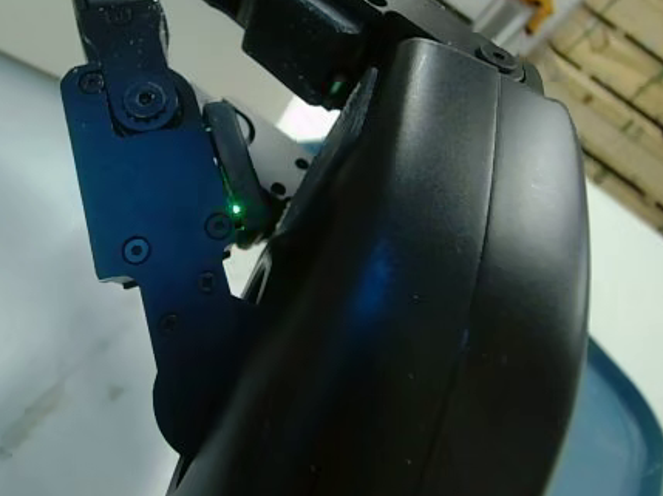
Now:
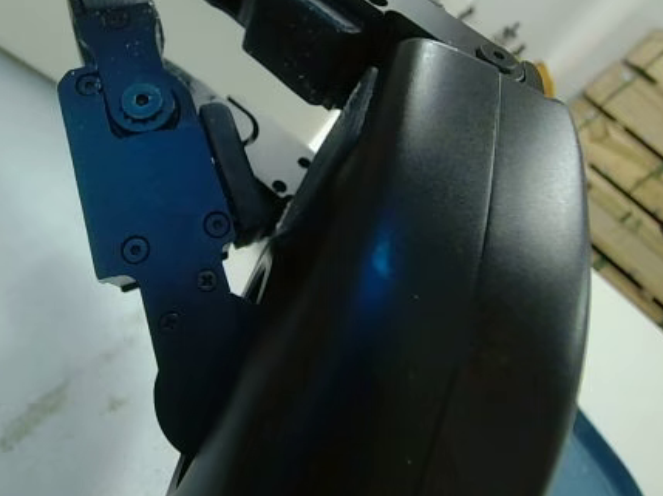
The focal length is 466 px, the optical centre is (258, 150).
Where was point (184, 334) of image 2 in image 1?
on the gripper
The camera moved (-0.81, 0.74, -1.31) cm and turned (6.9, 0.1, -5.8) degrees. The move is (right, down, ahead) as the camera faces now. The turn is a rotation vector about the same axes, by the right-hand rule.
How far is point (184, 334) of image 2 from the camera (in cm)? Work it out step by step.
Match in image 1: it moves with the camera, so can't triangulate
Depth: about 7.2 cm
